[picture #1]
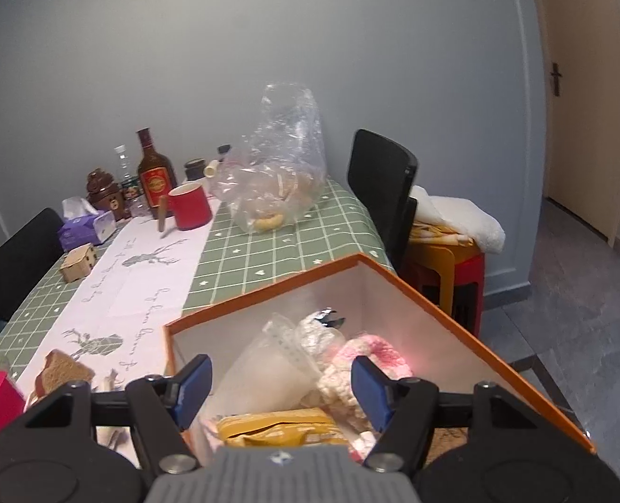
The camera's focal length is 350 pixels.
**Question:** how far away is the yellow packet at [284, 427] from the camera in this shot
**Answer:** 10.0 inches

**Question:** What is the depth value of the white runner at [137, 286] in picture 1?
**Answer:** 24.1 inches

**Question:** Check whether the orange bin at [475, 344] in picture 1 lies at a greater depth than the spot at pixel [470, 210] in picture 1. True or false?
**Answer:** false

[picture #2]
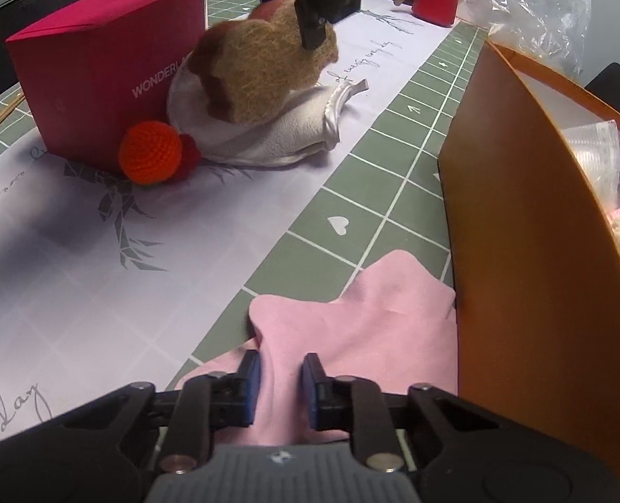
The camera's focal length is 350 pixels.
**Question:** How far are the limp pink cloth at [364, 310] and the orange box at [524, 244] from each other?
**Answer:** 3.5 inches

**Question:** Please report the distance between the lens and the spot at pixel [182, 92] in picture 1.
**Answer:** 36.1 inches

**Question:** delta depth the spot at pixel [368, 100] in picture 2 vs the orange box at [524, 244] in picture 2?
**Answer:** 7.5 inches

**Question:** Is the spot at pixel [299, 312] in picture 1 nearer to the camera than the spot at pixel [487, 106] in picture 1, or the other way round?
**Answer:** the spot at pixel [299, 312] in picture 1

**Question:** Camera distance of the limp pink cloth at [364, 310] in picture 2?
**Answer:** 7.2 inches

